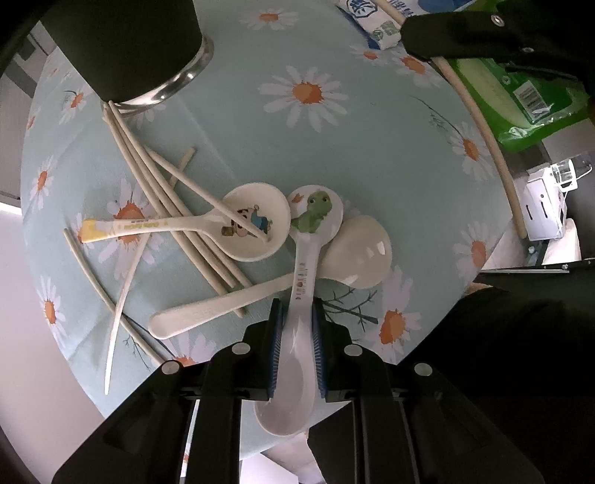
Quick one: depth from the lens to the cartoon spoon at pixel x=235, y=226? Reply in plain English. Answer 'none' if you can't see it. It's about 12.0 cm away.
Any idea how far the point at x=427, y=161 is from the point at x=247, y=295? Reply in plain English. Just about 15.7 cm.
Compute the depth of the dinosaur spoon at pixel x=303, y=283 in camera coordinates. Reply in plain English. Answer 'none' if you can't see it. Approximately 11.8 cm.
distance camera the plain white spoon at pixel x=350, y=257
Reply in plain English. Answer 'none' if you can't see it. Depth: 12.4 cm.
